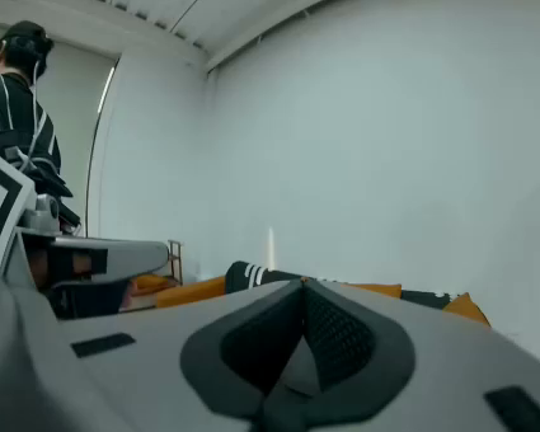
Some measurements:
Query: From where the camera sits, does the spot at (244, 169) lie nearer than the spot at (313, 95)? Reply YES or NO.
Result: NO
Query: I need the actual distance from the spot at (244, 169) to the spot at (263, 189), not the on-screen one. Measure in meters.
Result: Straight line: 0.29 metres.
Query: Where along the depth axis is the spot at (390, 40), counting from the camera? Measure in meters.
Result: That's 0.78 metres.
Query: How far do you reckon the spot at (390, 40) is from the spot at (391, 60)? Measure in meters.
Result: My estimate is 0.18 metres.
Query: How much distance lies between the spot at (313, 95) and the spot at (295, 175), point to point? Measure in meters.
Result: Around 0.62 metres, point to point.
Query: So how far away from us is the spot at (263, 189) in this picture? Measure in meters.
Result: Around 1.53 metres.
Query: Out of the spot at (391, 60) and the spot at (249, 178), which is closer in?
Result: The spot at (391, 60) is nearer the lens.
